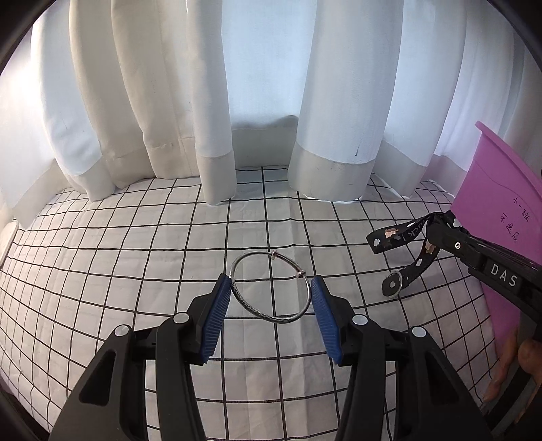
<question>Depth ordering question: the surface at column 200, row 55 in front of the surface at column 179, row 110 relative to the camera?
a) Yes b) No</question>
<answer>a</answer>
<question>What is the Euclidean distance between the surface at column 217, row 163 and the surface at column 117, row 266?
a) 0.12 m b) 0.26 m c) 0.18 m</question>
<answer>c</answer>
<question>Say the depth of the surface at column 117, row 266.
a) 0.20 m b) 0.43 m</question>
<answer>a</answer>
